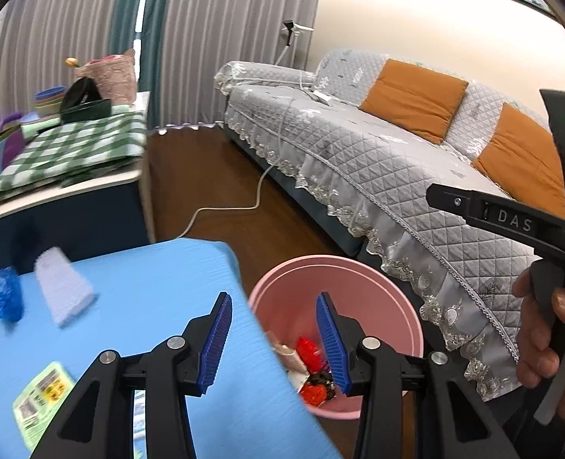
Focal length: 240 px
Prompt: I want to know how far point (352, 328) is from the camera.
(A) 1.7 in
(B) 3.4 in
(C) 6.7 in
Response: B

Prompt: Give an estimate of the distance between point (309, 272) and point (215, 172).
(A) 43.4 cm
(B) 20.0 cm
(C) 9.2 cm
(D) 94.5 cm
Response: D

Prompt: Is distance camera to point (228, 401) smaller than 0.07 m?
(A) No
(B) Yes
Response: A

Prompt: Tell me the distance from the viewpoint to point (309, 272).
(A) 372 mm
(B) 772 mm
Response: A

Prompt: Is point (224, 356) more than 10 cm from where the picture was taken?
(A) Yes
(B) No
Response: A

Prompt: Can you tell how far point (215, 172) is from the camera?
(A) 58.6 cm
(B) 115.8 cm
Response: B

